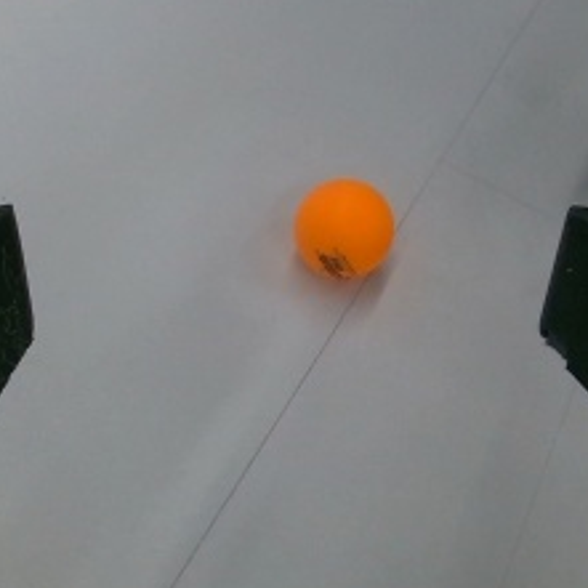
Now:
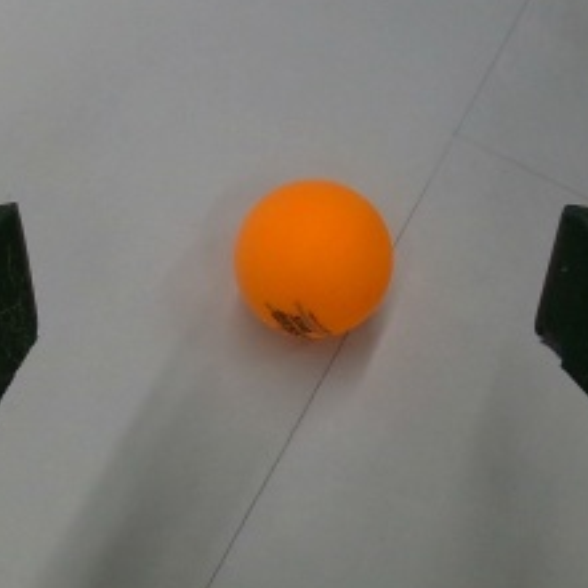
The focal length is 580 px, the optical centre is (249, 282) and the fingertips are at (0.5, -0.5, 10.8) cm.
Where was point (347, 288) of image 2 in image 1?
[366, 243]
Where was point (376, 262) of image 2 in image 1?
[384, 227]
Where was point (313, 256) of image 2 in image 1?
[346, 219]
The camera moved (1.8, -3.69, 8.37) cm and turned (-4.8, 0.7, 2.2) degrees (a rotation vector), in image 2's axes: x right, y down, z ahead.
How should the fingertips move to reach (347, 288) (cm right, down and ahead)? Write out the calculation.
Same point in image 1: (366, 243)
Lens distortion: small
Corrected for the turn = (366, 243) rotated by (4.8, -0.7, -2.2) degrees = (357, 190)
Shift in y = 190 - 288 = -98 px
Pixels from centre = 190 - 282 = -92 px
Depth = (focal length * move down - pixels from centre * move ahead) / shift = (580 * (-3.69) - (-92) * 8.37) / (-98) = (-2140.2 - (-770.04)) / (-98) = -1370.16 / (-98) = 14.0 cm
Right of the camera = (x - centre x) * depth / focal length = (347 - 249) * 14.0 / 580 = 2.4 cm
Down from the camera = (y - centre y) * depth / focal length = (288 - 282) * 14.0 / 580 = 0.1 cm
Offset = (right, down, depth) - fingertips = (2.4, 0.1, 14.0) - (0.5, -0.5, 10.8) = (1.9, 0.6, 3.2) cm
Would the fingertips close on that exact spot? no
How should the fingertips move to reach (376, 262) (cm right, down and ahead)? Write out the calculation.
Same point in image 1: (384, 227)
Lens distortion: small
Corrected for the turn = (384, 227) rotated by (4.8, -0.7, -2.2) degrees = (375, 173)
Shift in y = 173 - 262 = -89 px
Pixels from centre = 173 - 282 = -109 px
Depth = (focal length * move down - pixels from centre * move ahead) / shift = (580 * (-3.69) - (-109) * 8.37) / (-89) = (-2140.2 - (-912.33)) / (-89) = -1227.87 / (-89) = 13.8 cm
Right of the camera = (x - centre x) * depth / focal length = (376 - 249) * 13.8 / 580 = 3.0 cm
Down from the camera = (y - centre y) * depth / focal length = (262 - 282) * 13.8 / 580 = -0.5 cm
Offset = (right, down, depth) - fingertips = (3.0, -0.5, 13.8) - (0.5, -0.5, 10.8) = (2.5, 0.0, 3.0) cm
Would the fingertips close on that exact spot? no
